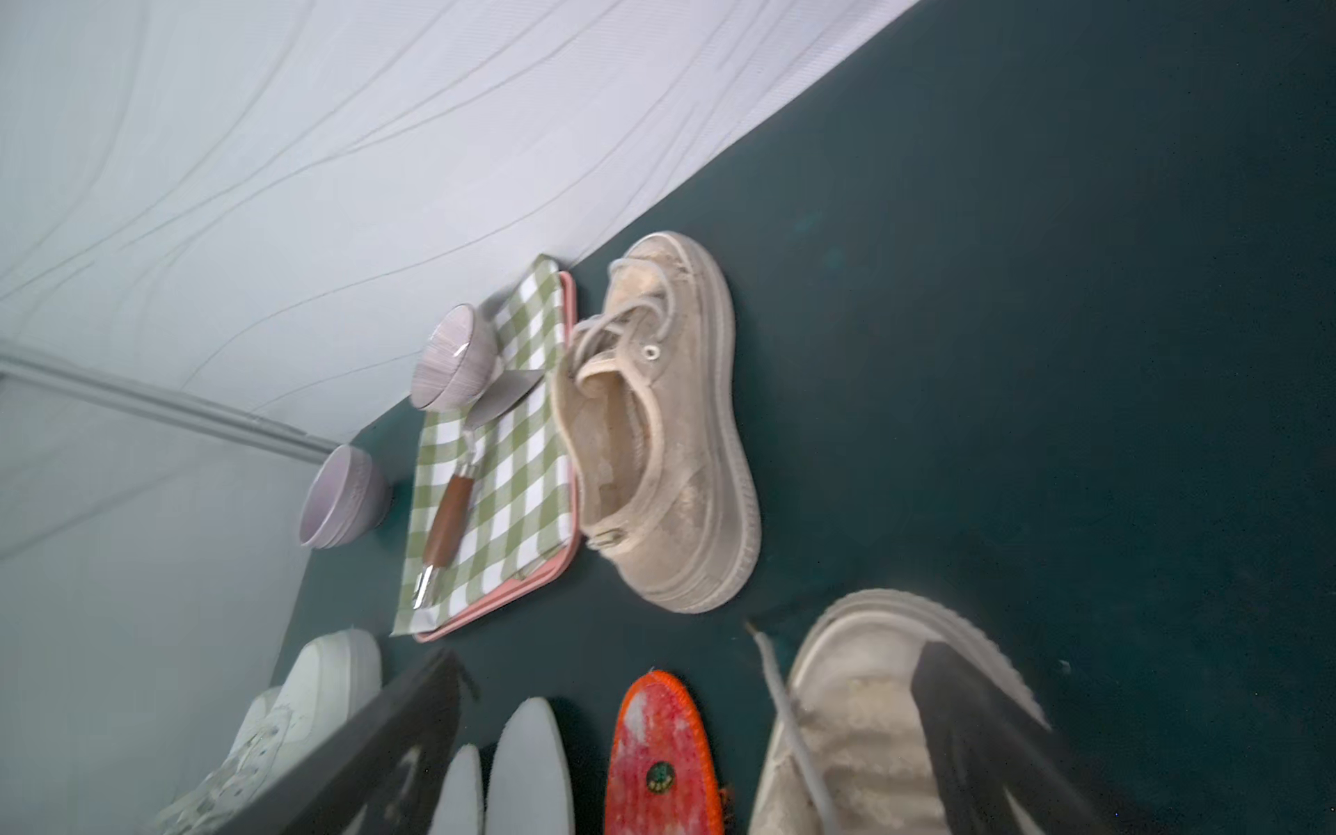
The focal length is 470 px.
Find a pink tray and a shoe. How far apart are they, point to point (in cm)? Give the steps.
Pink tray: pixel (512, 589), depth ≈ 34.9 cm
Shoe: pixel (642, 380), depth ≈ 23.9 cm
Offset across the image ≈ 17.4 cm
Depth offset = 34.9 − 23.9 = 11.0 cm
Straight-line distance = √(offset across the image² + depth offset²) = √(17.4² + 11.0²) = 20.6 cm
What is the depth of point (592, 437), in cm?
27.0
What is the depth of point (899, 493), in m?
0.226
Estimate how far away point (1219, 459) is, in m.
0.165
